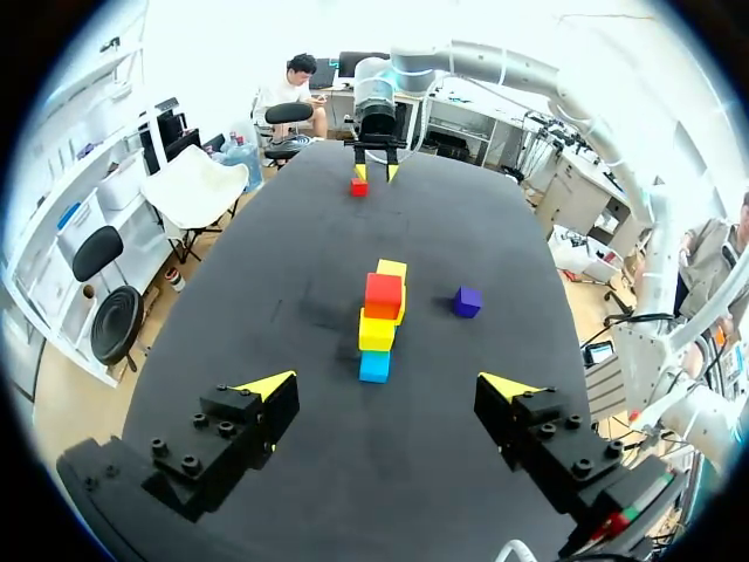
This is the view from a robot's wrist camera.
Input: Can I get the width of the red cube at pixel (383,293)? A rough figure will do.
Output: ~29 mm
